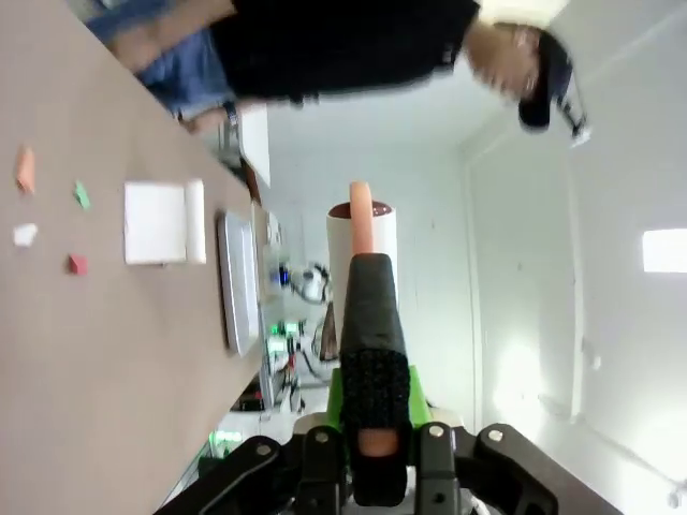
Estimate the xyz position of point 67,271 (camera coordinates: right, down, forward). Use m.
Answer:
(-0.277, 0.008, 0.323)

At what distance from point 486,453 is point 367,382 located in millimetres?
39

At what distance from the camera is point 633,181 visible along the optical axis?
1.628m

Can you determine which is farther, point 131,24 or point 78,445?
point 131,24

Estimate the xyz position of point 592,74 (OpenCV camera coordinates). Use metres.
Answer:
(1.490, -1.131, 1.792)

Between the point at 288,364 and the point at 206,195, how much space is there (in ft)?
5.763

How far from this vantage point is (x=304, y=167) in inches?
156.85

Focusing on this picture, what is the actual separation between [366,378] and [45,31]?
0.418m

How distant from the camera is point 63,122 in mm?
308

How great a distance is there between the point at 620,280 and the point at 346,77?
1.933 m

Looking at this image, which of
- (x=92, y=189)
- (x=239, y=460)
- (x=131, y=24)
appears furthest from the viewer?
(x=131, y=24)

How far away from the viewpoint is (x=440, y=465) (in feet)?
0.277

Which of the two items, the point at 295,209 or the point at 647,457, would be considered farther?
the point at 295,209

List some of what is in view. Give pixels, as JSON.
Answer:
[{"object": "lint roller", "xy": [360, 230]}]

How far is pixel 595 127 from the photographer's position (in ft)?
6.185

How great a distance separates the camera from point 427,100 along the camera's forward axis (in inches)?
121.16

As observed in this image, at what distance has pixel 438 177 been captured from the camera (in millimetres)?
4030

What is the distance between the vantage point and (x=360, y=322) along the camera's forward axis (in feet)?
0.385
